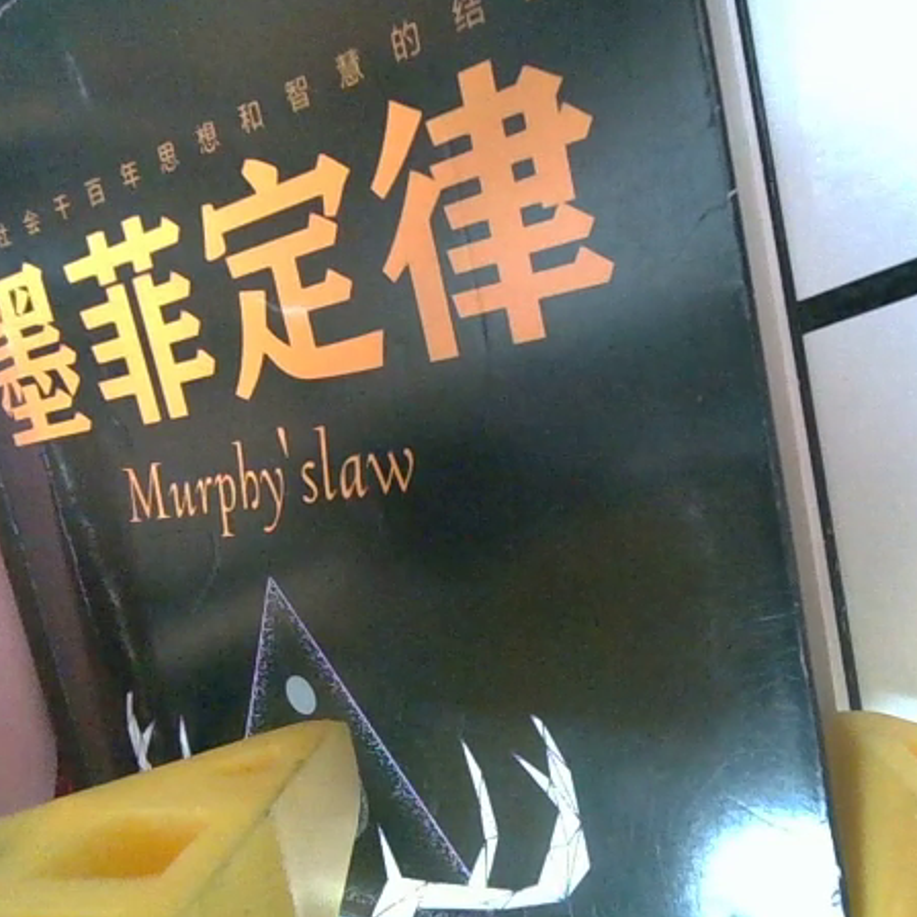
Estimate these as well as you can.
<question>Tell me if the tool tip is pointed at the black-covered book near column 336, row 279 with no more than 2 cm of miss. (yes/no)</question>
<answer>no</answer>
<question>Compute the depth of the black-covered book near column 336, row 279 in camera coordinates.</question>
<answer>11.1 cm</answer>
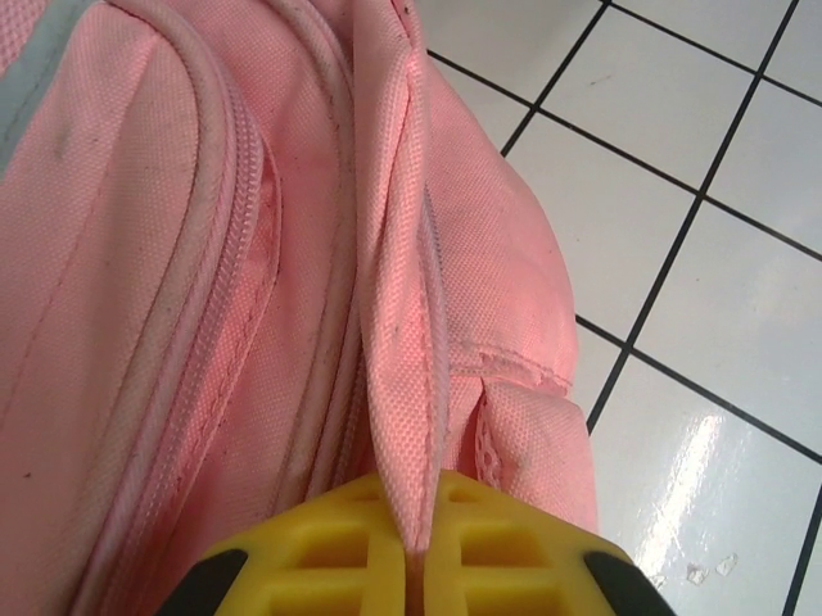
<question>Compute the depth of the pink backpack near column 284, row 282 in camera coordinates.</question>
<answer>10.9 cm</answer>
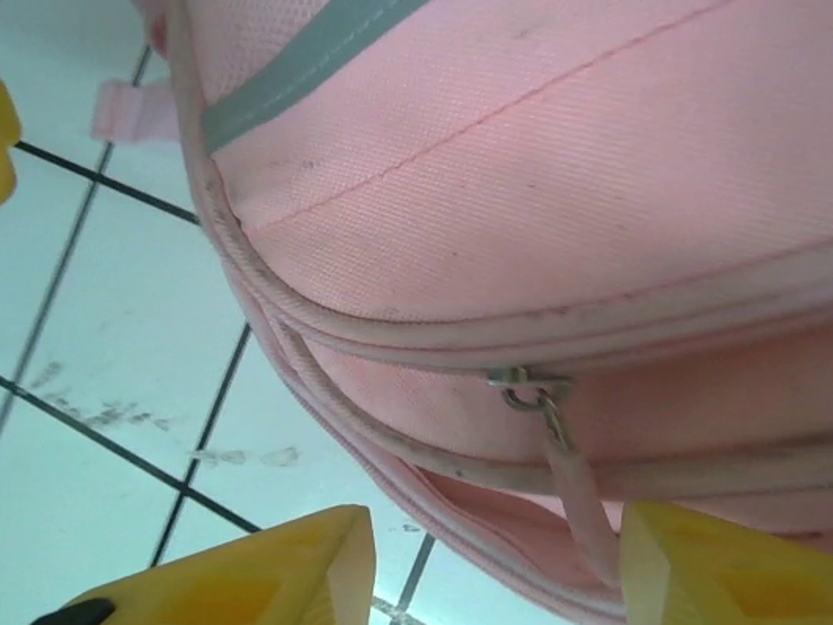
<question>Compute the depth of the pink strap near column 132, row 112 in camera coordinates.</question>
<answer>26.9 cm</answer>
